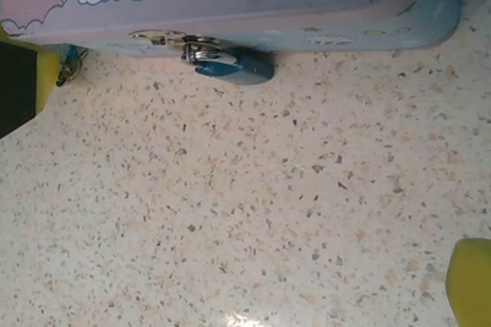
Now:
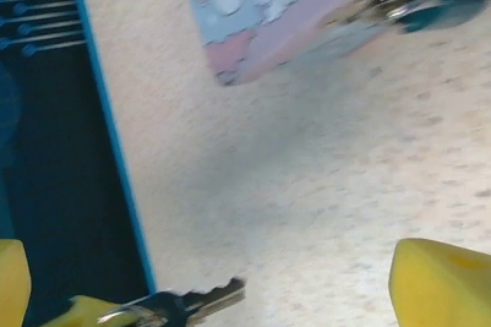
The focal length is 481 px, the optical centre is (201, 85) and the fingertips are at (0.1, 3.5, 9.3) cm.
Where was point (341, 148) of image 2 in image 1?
[90, 136]
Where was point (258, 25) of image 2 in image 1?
out of view
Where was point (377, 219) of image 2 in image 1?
[94, 213]
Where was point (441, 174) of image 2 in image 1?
[165, 198]
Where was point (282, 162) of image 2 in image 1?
[31, 123]
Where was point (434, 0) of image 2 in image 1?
[230, 59]
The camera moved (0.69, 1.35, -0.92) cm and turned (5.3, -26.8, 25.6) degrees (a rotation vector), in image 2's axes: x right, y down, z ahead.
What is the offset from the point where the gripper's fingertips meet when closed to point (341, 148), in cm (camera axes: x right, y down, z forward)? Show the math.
Match in image 1: (90, 136)
Lens distortion: small
Without the rotation = (90, 136) rotated by (-5.3, 26.8, -25.6) degrees = (357, 175)
Parallax in y = 175 - 148 = 27 px
Pixels from centre = 175 - 85 = 90 px
Depth = (focal length * move down - pixels from centre * move ahead) / parallax = (481 * 1.35 - 90 * (-0.92)) / 27 = (649.35 - (-82.8)) / 27 = 732.15 / 27 = 27.1 cm
Right of the camera = (x - centre x) * depth / focal length = (341 - 201) * 27.1 / 481 = 7.9 cm
Down from the camera = (y - centre y) * depth / focal length = (148 - 85) * 27.1 / 481 = 3.5 cm
Offset = (right, down, depth) - fingertips = (7.9, 3.5, 27.1) - (0.1, 3.5, 9.3) = (7.8, 0.0, 17.8) cm
Between the fingers? no
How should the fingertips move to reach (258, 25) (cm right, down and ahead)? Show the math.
Match in image 1: out of view, so can't triangulate
Depth by eye: about 19.8 cm
Right of the camera = (x - centre x) * depth / focal length = (258 - 201) * 19.8 / 481 = 2.3 cm
Down from the camera = (y - centre y) * depth / focal length = (25 - 85) * 19.8 / 481 = -2.5 cm
Offset = (right, down, depth) - fingertips = (2.3, -2.5, 19.8) - (0.1, 3.5, 9.3) = (2.2, -6.0, 10.5) cm
Between the fingers? no
